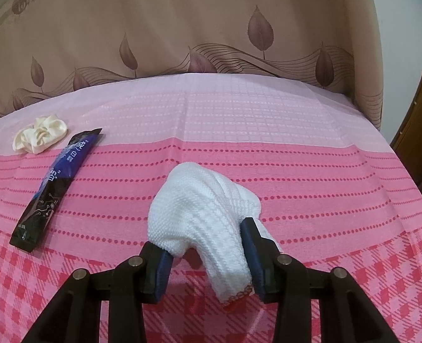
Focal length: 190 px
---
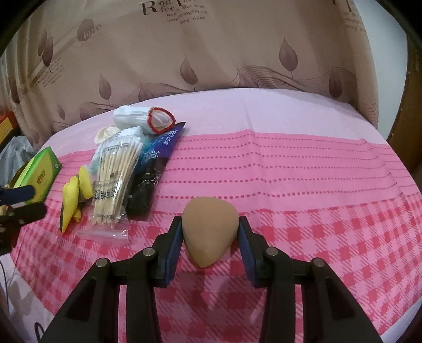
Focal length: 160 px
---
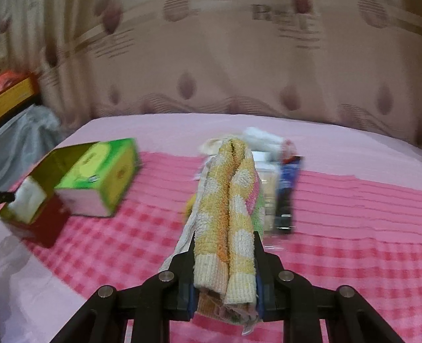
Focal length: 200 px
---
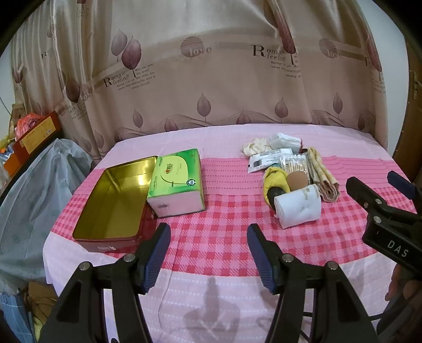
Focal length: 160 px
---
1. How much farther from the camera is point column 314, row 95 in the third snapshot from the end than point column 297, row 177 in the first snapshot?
15.1 centimeters.
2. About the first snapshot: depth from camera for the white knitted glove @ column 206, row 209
9.6 centimeters.
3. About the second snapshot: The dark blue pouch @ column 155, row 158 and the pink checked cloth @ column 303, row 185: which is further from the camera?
The dark blue pouch.
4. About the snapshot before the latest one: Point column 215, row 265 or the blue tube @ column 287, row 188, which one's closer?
Point column 215, row 265.
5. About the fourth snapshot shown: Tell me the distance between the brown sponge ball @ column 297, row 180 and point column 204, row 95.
43.2 centimeters.
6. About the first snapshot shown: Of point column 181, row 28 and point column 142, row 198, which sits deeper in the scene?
Point column 181, row 28.
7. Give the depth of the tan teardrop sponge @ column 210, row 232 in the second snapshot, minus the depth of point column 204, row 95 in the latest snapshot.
-41.6 centimeters.
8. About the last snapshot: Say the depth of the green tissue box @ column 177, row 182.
27.3 centimeters.
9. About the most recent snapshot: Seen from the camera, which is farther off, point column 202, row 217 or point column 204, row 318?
Point column 202, row 217.
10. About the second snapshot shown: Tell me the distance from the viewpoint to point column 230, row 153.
19.9 centimeters.
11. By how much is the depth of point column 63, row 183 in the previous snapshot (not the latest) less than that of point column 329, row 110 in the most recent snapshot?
20.1 centimeters.
